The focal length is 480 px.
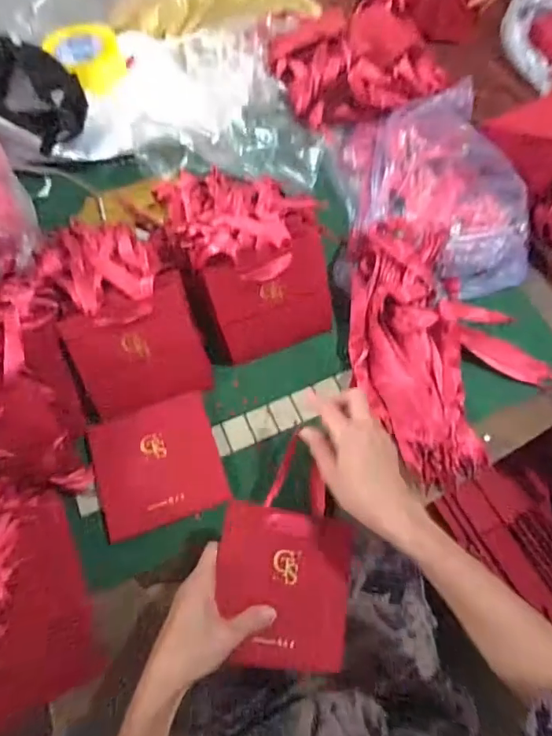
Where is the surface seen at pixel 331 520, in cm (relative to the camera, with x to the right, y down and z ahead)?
(5.8, 15.9, 50.2)

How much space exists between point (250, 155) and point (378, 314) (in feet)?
1.011

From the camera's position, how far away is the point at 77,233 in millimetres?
594

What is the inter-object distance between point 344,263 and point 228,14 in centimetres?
62.5

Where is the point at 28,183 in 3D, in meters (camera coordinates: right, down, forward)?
(-0.367, -0.274, 0.715)

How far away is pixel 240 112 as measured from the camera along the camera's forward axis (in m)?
0.720

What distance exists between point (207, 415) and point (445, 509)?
44.4 centimetres

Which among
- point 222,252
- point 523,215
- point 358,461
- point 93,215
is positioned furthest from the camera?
point 93,215

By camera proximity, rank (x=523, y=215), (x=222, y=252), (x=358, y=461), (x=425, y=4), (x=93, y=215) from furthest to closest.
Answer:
(x=425, y=4) → (x=93, y=215) → (x=523, y=215) → (x=222, y=252) → (x=358, y=461)

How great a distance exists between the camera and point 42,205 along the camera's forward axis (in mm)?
731

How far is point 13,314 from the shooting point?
0.495 meters

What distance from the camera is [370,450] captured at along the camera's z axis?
1.495 ft

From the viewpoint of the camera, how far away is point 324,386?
61.0 cm

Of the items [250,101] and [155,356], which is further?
[250,101]

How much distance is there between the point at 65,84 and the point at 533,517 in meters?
1.008

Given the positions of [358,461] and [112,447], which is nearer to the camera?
[358,461]

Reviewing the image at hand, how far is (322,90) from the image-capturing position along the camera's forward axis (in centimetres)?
73.2

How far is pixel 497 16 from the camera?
2.894 ft

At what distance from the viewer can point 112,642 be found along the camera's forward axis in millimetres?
504

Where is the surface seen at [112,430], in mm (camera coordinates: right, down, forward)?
(-189, 72, 557)

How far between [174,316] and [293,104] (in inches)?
16.92

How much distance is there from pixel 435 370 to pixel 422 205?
0.835ft

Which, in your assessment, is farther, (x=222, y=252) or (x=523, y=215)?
(x=523, y=215)
